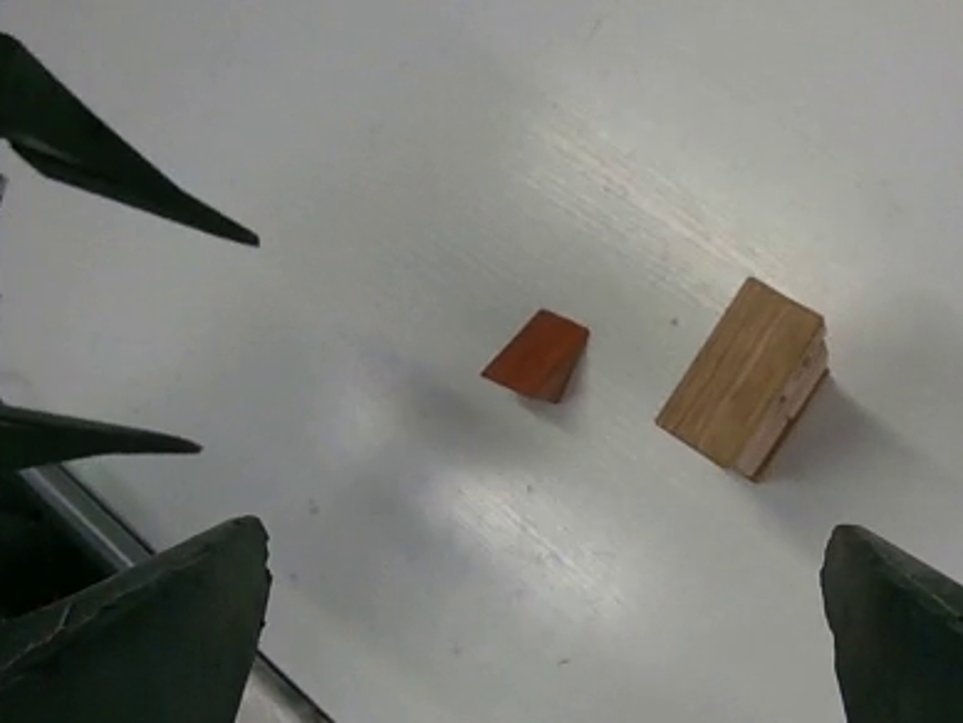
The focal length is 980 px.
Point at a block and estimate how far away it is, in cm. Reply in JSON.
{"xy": [736, 407], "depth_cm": 32.7}
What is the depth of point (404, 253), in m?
0.533
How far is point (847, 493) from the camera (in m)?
0.457
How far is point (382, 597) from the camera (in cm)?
52.4
